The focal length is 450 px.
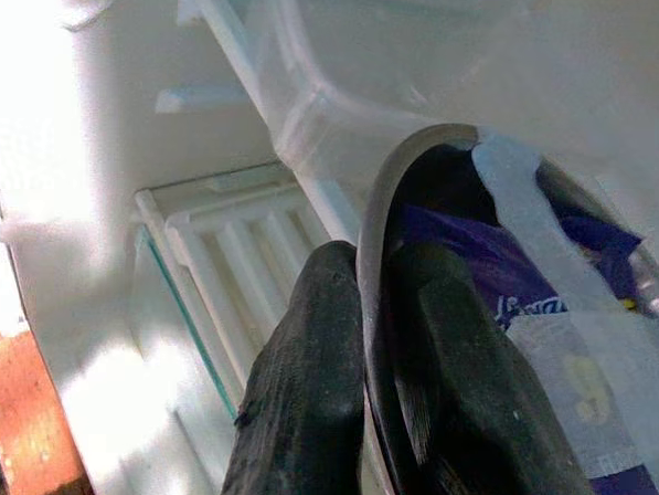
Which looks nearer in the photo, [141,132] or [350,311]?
[350,311]

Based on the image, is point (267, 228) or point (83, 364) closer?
point (267, 228)

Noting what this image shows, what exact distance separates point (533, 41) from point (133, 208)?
0.306 metres

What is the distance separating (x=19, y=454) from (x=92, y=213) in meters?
0.428

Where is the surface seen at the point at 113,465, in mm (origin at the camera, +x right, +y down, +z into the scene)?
(-206, 207, 429)

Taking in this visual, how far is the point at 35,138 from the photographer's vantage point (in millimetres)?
220

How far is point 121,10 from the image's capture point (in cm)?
17.8

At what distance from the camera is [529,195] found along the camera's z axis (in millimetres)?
127

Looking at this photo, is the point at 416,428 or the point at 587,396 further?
the point at 587,396

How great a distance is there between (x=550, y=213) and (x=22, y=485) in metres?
0.666

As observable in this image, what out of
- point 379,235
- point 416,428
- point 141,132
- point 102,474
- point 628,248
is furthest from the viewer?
point 102,474

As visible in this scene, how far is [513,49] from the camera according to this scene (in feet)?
1.033

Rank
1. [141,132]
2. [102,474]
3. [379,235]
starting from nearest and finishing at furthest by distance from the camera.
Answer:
[379,235] < [141,132] < [102,474]

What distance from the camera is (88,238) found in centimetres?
33.3

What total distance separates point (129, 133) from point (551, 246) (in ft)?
0.735

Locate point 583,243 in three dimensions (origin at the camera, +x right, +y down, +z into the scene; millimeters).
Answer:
(81, -1, 140)

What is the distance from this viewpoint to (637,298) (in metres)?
0.134

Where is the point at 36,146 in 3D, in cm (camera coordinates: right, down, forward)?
(-14.9, -5.1, 22.6)

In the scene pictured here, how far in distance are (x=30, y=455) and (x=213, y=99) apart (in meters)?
0.545

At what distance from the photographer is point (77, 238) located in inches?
12.89

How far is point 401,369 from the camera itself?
7.3 centimetres

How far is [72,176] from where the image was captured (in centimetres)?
26.0

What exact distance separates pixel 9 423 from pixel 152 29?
57.9cm
